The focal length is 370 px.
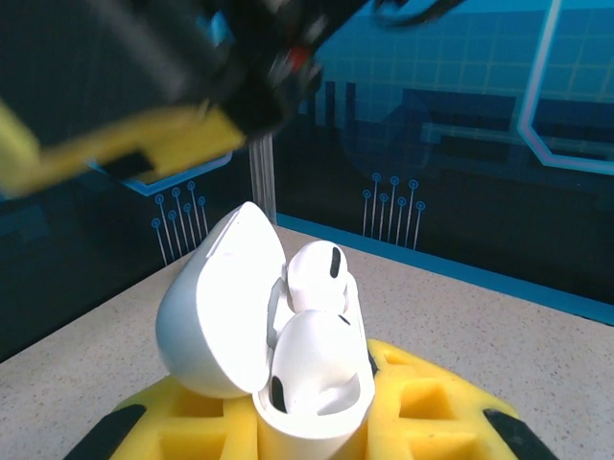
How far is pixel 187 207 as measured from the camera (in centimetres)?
71.9

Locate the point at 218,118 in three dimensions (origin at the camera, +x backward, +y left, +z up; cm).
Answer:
(-13.9, 3.3, 4.2)

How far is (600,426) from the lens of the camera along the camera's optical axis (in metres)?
0.40

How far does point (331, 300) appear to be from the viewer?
8.1cm

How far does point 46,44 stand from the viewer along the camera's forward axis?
7.4cm

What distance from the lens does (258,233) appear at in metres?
0.09

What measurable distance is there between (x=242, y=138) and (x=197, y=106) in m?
0.06

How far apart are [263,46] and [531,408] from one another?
1.604 feet

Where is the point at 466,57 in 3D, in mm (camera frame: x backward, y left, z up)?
(-559, -241, 259)

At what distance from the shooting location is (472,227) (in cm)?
66.1

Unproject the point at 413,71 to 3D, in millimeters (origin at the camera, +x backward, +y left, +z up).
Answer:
(-608, -174, 259)

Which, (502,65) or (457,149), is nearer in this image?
(502,65)

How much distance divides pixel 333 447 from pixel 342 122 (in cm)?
70.3

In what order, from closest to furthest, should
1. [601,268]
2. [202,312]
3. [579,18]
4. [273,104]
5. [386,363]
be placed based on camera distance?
[202,312], [386,363], [273,104], [579,18], [601,268]

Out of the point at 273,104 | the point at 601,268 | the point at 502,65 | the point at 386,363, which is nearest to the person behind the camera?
the point at 386,363

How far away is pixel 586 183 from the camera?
1.772 ft

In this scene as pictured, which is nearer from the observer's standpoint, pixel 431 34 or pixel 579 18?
pixel 579 18

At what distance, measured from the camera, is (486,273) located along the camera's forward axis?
26.39 inches

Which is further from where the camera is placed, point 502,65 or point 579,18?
point 502,65

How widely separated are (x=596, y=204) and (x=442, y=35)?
340 mm

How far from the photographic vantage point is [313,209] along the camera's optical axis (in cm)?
84.4

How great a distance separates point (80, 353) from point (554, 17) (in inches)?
30.70

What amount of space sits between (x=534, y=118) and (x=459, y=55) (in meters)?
0.15
